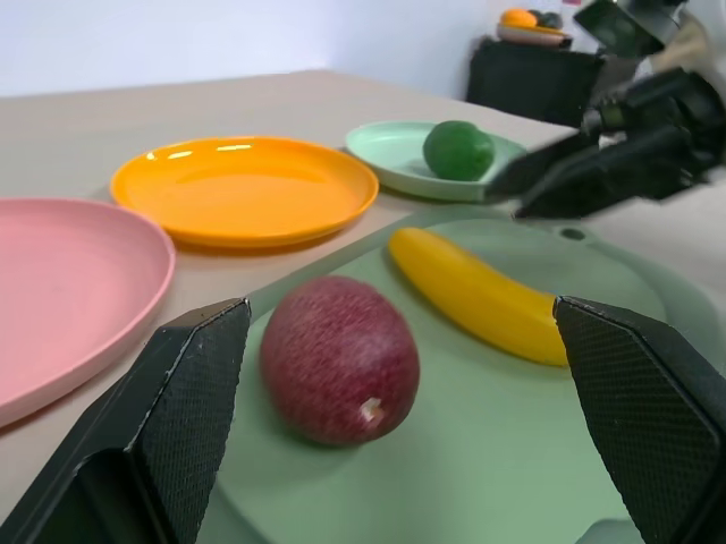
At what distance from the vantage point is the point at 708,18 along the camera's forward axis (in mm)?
197

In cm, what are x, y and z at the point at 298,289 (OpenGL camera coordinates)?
(-2.4, -0.6, -16.8)

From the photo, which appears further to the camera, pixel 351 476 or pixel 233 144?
pixel 233 144

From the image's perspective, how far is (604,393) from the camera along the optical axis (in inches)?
3.24

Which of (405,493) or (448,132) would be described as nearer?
(405,493)

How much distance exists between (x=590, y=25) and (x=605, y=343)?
8.27 inches

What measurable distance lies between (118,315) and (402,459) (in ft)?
0.51

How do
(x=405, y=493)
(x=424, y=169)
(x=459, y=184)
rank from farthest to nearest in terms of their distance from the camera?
(x=424, y=169) > (x=459, y=184) > (x=405, y=493)

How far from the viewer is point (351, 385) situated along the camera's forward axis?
0.473 ft

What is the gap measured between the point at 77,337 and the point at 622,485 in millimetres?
222

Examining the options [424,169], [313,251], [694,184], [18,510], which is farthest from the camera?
[424,169]

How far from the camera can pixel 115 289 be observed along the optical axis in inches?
9.39

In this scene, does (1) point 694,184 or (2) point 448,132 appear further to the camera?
(2) point 448,132

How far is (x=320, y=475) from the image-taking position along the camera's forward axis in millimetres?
157

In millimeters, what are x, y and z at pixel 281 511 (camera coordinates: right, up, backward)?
(-26, -77, -144)

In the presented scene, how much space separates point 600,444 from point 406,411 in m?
0.08

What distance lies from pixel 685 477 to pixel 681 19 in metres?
0.23

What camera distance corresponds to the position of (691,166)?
0.20 meters

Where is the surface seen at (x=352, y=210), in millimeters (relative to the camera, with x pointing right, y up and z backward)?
(-8, 49, -344)

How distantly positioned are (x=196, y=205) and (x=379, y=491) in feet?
0.86

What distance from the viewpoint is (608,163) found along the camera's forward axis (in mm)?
197

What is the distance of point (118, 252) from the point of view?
0.27m

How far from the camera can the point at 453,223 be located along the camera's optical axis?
1.148ft
